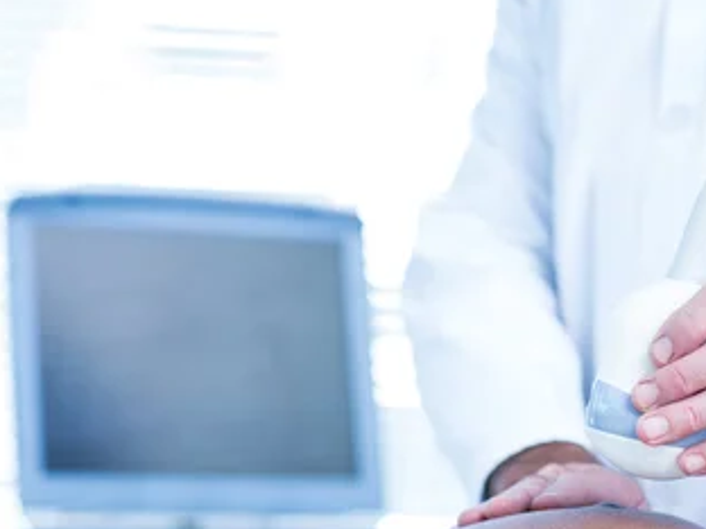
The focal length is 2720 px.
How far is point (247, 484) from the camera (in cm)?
263.6
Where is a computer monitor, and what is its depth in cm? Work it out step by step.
Position in the image: (191, 358)
Opposite edges: (10, 299), (372, 412)
Size in the image = √((372 - 10)² + (412 - 299)²) = 379 px
Actual size ≈ 37.0 cm
Depth = focal length · actual size / size in the image = 2720 · 37.0 / 379 = 265.5 cm
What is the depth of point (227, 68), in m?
3.220
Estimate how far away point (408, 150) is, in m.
3.236
